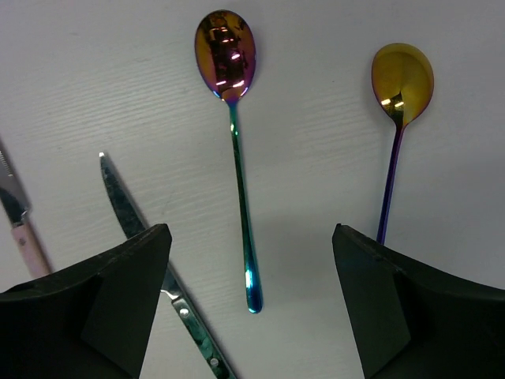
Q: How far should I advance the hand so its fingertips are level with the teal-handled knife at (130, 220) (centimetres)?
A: 5.0
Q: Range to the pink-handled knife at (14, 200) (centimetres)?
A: 23.3
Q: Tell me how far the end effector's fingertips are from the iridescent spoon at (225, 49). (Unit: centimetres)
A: 11.3
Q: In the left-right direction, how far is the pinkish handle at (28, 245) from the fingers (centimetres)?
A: left 16.9
